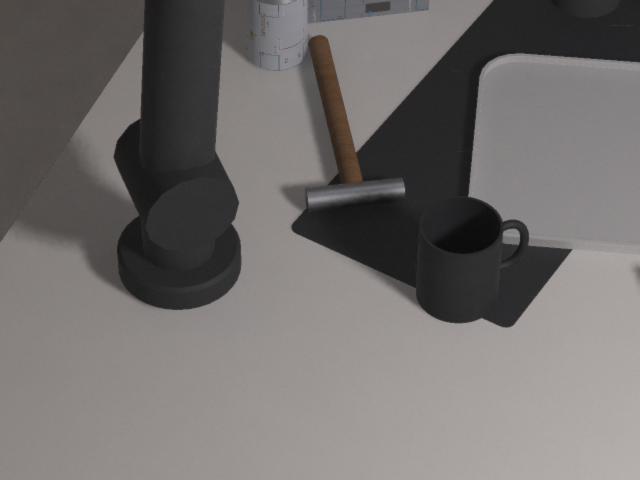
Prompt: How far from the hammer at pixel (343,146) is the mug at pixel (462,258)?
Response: 0.29 metres

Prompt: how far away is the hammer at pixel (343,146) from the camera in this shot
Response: 2.84 metres

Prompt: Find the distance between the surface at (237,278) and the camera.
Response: 2.73 metres

